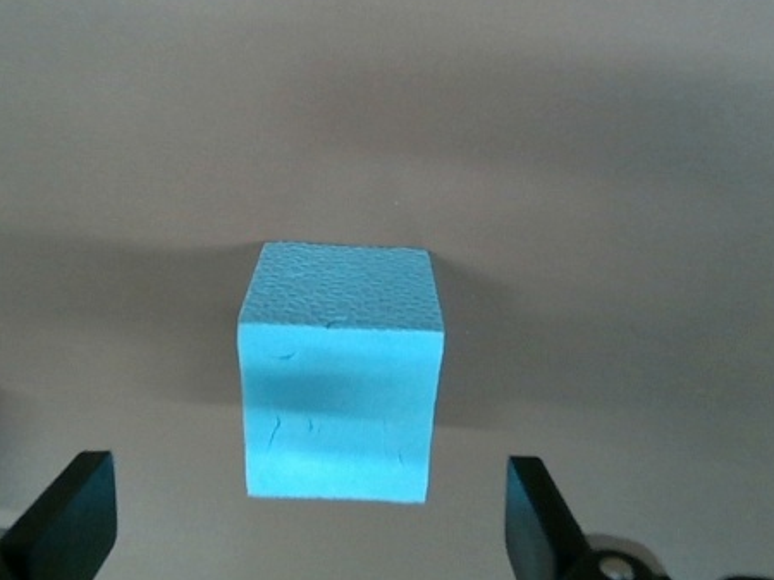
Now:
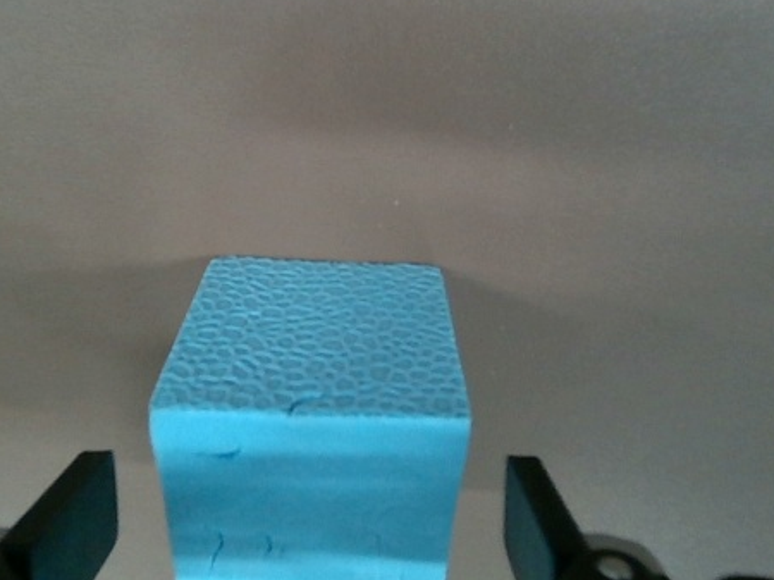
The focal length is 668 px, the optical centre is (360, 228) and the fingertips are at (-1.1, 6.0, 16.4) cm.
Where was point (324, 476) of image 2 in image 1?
[348, 374]
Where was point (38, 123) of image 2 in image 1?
[148, 145]
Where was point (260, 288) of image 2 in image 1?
[301, 260]
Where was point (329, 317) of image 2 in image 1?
[350, 278]
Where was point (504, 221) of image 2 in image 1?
[473, 217]
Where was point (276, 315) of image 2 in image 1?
[313, 276]
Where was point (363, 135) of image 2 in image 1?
[374, 155]
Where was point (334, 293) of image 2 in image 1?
[353, 264]
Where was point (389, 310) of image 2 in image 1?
[391, 274]
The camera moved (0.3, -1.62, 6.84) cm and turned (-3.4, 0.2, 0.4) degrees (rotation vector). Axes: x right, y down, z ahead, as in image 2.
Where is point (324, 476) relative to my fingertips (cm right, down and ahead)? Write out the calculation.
In image 1: (348, 374)
Lens distortion: small
With the camera's turn undone = (348, 374) rotated by (3.4, -0.2, -0.4) degrees = (347, 333)
Shift in y = 333 - 476 = -143 px
Pixels from centre = 333 - 228 = 105 px
Depth = (focal length * move down - pixels from centre * move ahead) / shift = (668 * (-1.62) - 105 * 6.84) / (-143) = (-1082.16 - 718.2) / (-143) = -1800.36 / (-143) = 12.6 cm
Right of the camera = (x - centre x) * depth / focal length = (324 - 360) * 12.6 / 668 = -0.7 cm
Down from the camera = (y - centre y) * depth / focal length = (476 - 228) * 12.6 / 668 = 4.7 cm
From the fingertips = (right, down, depth) - fingertips = (-0.7, 4.7, 12.6) - (-1.1, 6.0, 16.4) = (0.4, -1.3, -3.8) cm
Between the fingers? maybe
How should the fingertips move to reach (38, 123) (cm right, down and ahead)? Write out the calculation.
In image 1: (148, 145)
Lens distortion: small
With the camera's turn undone = (148, 145) rotated by (3.4, -0.2, -0.4) degrees = (143, 106)
Shift in x = 143 - 38 = 105 px
Pixels from centre = 143 - 360 = -217 px
Depth = (focal length * move right - pixels from centre * move ahead) / shift = (668 * 0.3 - (-217) * 6.84) / 105 = (200.4 - (-1484.28)) / 105 = 1684.68 / 105 = 16.0 cm
Right of the camera = (x - centre x) * depth / focal length = (38 - 360) * 16.0 / 668 = -7.7 cm
Down from the camera = (y - centre y) * depth / focal length = (123 - 228) * 16.0 / 668 = -2.5 cm
From the fingertips = (right, down, depth) - fingertips = (-7.7, -2.5, 16.0) - (-1.1, 6.0, 16.4) = (-6.6, -8.5, -0.4) cm
Between the fingers? no
